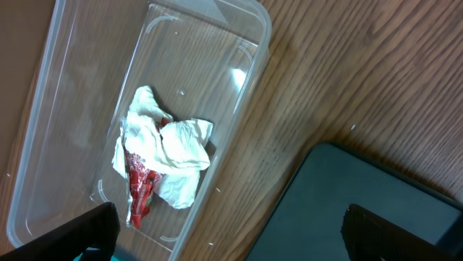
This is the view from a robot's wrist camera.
Left or right: which way must the jaws travel to line up with the white napkin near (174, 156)? Answer: left
Tool tip moves 10 in along its heading. Still short of the white napkin afterwards? Return a boolean. Answer: False
